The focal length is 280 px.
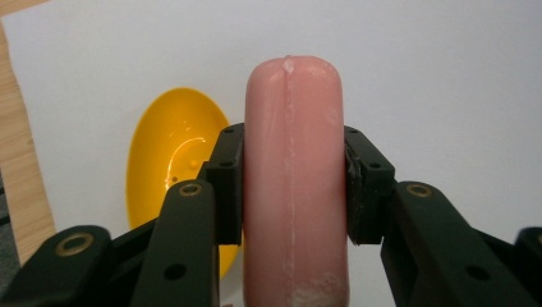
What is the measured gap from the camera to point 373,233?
0.076 metres

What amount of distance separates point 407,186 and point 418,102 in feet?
0.715

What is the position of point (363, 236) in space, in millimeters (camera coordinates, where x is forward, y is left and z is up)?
(76, -26, -23)

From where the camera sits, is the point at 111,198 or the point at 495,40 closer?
the point at 111,198

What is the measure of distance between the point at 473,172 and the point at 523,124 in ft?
0.238

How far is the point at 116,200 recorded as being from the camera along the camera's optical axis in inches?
8.60

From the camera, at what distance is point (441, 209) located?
6.4cm

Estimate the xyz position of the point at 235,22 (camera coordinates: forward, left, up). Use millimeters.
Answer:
(279, 34, 132)

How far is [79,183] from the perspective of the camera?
0.222 meters

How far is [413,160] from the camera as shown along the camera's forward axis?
0.777 feet

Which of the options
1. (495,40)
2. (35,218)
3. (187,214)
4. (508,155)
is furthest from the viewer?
(495,40)

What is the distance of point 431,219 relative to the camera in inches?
2.40

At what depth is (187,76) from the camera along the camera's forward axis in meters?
0.256

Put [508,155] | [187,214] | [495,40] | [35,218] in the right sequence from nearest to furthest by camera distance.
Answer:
1. [187,214]
2. [35,218]
3. [508,155]
4. [495,40]

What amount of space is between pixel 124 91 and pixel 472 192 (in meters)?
0.314

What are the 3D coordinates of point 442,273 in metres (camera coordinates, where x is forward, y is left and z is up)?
(0.048, -0.030, -0.021)

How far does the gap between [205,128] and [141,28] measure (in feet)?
0.486

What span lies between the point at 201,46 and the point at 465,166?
0.264 metres

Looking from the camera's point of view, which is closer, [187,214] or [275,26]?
[187,214]

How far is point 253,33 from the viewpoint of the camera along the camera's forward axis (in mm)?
276

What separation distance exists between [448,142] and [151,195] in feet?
0.811

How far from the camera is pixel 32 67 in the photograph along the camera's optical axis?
0.253m

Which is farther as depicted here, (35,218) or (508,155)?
(508,155)
